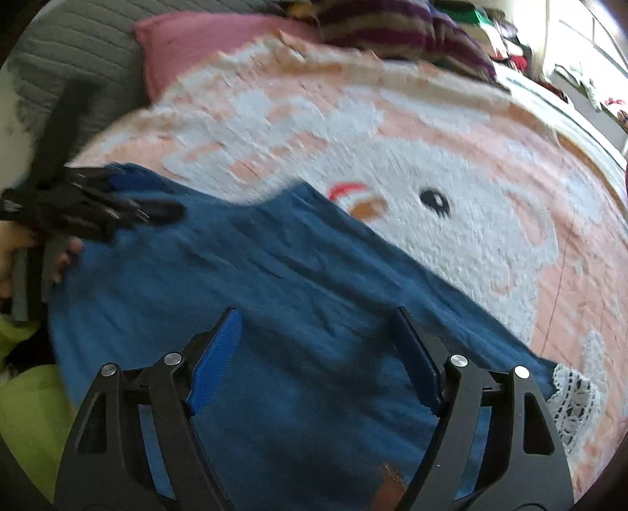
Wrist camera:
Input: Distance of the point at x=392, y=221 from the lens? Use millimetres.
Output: around 175 millimetres
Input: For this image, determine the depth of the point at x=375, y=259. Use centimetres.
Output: around 14.1 centimetres
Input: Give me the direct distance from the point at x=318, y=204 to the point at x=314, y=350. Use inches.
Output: around 3.7 inches
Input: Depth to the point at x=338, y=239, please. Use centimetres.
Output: around 14.8 centimetres
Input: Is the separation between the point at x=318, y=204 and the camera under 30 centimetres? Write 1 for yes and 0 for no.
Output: 1
